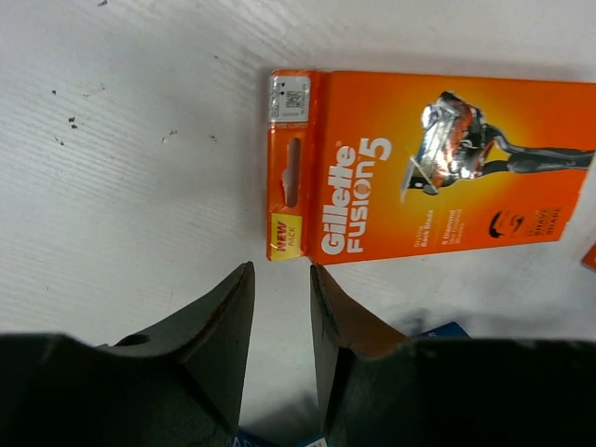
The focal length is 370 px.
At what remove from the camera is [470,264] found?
266 mm

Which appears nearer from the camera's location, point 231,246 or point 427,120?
point 427,120

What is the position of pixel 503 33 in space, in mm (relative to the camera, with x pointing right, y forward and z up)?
(111, 194, 104)

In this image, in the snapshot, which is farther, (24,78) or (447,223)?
(447,223)

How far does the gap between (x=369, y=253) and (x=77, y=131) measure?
157 millimetres

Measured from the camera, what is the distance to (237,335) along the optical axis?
104 mm

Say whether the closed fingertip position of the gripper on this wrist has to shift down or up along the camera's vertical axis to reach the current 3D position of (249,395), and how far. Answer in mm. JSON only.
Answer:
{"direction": "down", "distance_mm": 106}

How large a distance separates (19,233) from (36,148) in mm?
45

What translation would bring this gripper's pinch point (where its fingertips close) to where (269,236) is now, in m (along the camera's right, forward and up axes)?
(-0.009, 0.044, 0.013)

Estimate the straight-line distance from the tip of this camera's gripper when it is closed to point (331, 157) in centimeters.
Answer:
6.0

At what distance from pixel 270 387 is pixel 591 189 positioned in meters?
0.28

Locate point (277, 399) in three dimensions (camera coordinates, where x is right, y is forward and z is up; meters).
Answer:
(-0.014, 0.277, -0.130)

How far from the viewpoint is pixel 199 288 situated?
8.51 inches

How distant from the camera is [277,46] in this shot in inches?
6.66

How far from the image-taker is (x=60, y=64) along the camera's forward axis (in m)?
0.15

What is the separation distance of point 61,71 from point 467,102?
0.610ft

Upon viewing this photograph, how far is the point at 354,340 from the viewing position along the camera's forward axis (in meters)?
0.07

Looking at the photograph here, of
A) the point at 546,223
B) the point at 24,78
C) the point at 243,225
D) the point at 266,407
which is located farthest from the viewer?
the point at 266,407

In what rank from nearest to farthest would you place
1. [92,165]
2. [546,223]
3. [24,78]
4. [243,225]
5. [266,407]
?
[24,78] < [92,165] < [243,225] < [546,223] < [266,407]

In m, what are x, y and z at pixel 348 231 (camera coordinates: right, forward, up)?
(0.028, 0.196, -0.002)

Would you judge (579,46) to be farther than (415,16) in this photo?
Yes

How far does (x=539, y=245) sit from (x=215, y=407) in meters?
0.28

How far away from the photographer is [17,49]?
14.5 cm

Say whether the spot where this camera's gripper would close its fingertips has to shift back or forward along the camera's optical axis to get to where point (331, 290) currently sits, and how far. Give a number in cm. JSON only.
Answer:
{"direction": "back", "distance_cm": 3.8}

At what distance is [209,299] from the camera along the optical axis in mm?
102

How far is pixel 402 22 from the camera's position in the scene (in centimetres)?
17.9
